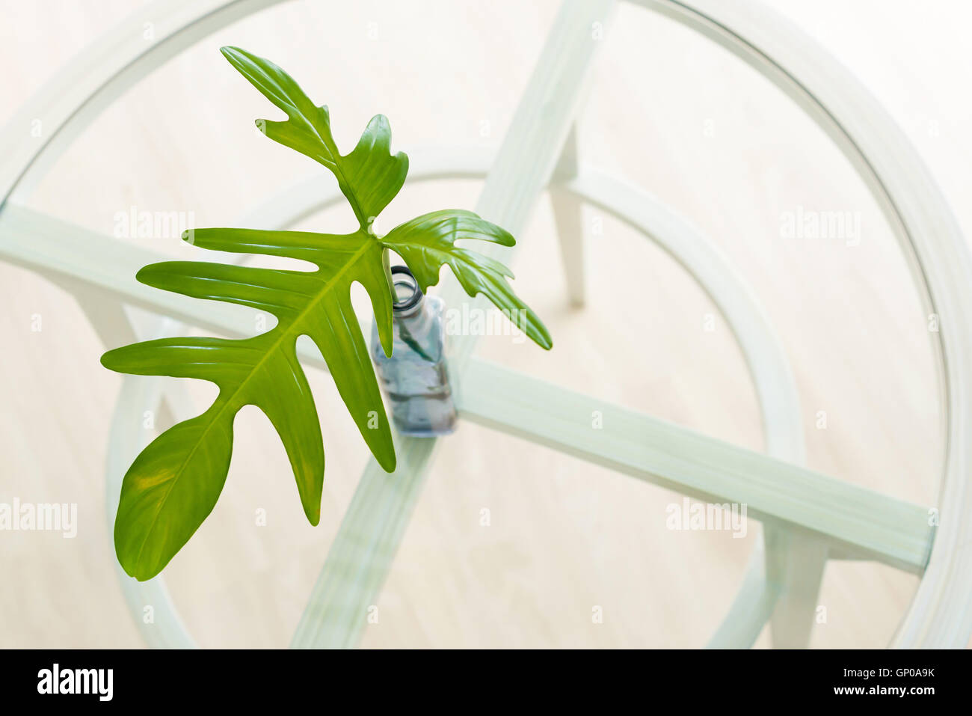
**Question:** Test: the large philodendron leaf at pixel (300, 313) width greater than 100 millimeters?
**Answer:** Yep.

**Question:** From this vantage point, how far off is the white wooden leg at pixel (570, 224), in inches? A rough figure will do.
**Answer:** 64 inches.

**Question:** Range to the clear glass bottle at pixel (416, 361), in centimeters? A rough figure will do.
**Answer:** 97 centimeters.

